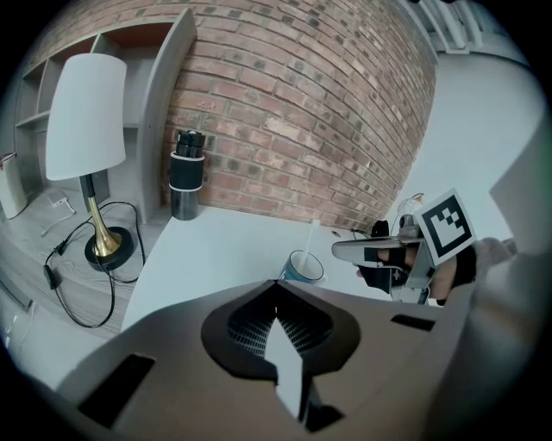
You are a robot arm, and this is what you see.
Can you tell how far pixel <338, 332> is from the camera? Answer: Somewhere near 4.0 centimeters.
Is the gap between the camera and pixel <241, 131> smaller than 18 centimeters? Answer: Nope.
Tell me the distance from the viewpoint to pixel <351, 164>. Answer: 52.5 centimeters.
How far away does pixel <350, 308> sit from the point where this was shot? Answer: The camera is 5.2 centimeters from pixel <350, 308>.
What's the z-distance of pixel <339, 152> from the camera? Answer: Estimated at 47.9 centimeters.
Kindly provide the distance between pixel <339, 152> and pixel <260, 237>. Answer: 46.9 centimeters or so.
